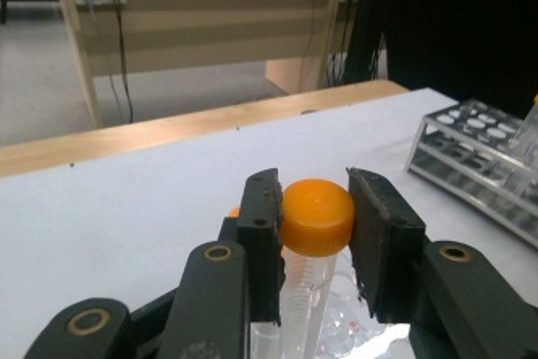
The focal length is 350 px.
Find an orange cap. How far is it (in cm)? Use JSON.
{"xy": [317, 201], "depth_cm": 9.8}
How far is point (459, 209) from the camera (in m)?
0.375
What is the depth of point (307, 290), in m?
0.108
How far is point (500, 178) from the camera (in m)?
0.347
